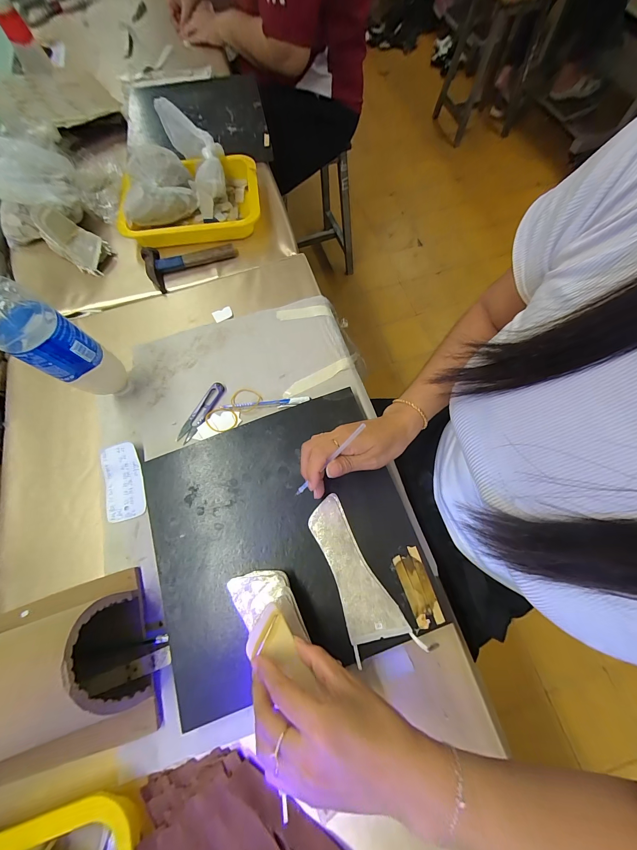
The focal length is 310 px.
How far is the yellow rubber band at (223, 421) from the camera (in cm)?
44.7
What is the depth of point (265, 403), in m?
0.44
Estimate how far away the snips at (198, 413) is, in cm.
45.1
